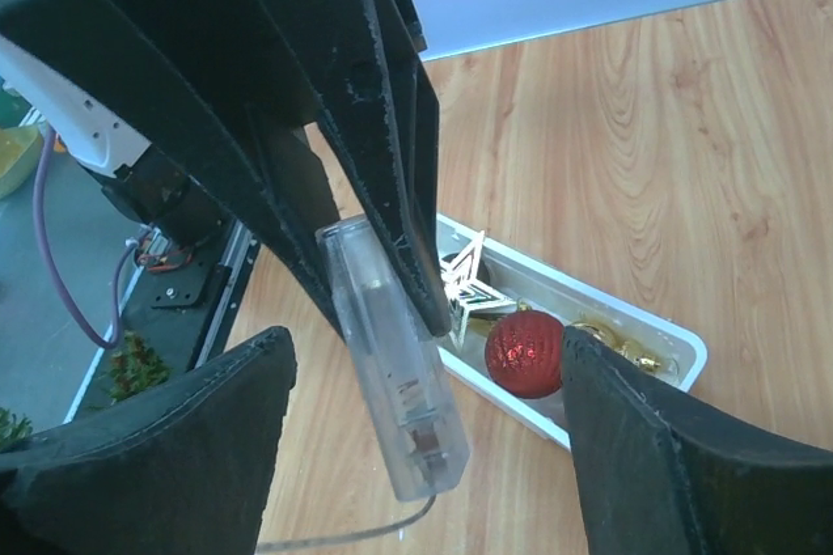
Question: Would a rule saying the gripper must be to the right of the red glitter ball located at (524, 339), in the camera's view, be satisfied?
Answer: no

Question: Going to the red glitter ball and then back again, does the gripper move leftward first, in the camera's view?
Answer: no

